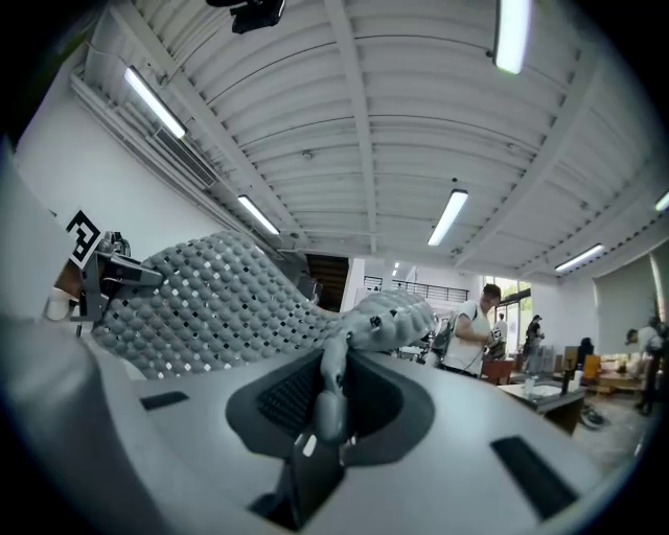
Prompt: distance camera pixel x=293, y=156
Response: 1.66 m

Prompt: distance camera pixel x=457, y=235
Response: 2.29 m

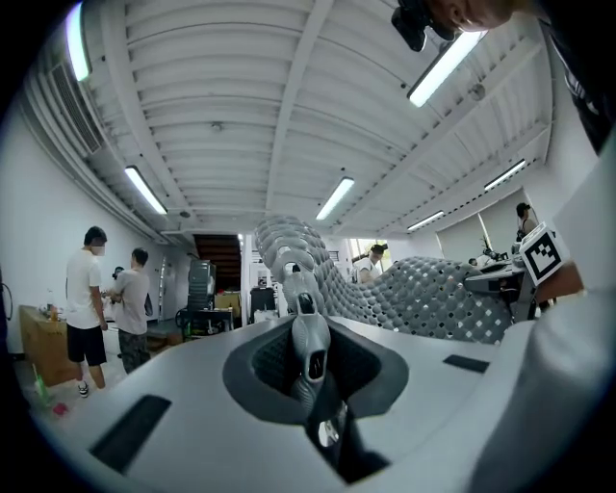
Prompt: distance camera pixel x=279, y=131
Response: 1.27 m

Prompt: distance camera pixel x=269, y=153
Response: 1.65 m

